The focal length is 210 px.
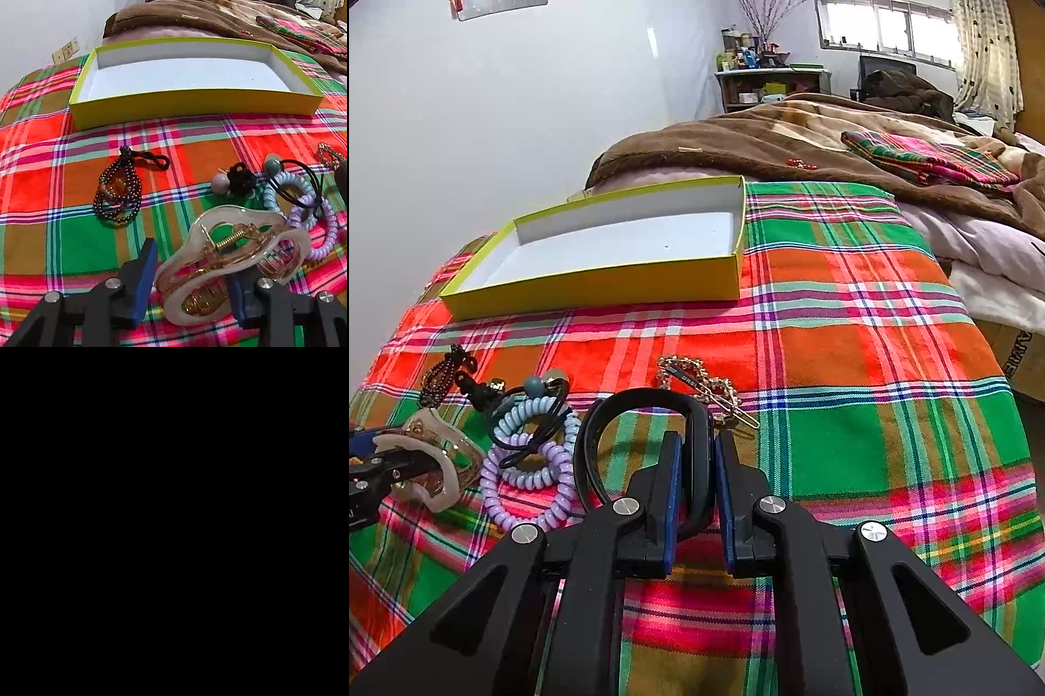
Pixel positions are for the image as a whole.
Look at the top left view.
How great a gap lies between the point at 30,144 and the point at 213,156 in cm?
18.9

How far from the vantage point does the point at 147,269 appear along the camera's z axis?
86 millimetres

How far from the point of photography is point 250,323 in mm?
56

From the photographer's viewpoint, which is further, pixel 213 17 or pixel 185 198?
pixel 213 17

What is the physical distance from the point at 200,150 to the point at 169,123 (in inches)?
1.71

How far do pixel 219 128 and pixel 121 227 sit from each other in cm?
12.7

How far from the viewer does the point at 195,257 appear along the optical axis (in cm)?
9.4

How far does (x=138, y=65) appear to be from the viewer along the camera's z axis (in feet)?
0.889

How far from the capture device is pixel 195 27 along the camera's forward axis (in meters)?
0.411

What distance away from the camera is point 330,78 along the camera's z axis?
0.300 metres

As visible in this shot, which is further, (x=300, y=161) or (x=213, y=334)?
(x=300, y=161)

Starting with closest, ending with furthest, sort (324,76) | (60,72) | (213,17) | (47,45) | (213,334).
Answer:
(213,334)
(60,72)
(324,76)
(213,17)
(47,45)

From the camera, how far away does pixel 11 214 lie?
0.139 m

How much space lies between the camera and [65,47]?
93.5 cm

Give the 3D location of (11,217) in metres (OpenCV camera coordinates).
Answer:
(-0.140, 0.034, 0.138)

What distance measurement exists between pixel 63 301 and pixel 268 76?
0.329 meters

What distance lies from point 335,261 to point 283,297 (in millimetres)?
109

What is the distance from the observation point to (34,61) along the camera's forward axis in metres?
0.747

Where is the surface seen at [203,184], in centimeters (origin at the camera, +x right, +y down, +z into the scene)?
(2.3, 0.8, 15.9)

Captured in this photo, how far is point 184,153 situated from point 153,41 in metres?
0.201

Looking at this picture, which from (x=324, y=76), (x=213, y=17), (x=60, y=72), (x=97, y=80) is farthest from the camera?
(x=213, y=17)

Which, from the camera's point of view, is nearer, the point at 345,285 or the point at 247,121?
the point at 345,285

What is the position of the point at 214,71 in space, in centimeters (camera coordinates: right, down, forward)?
(5.3, -14.0, 25.8)
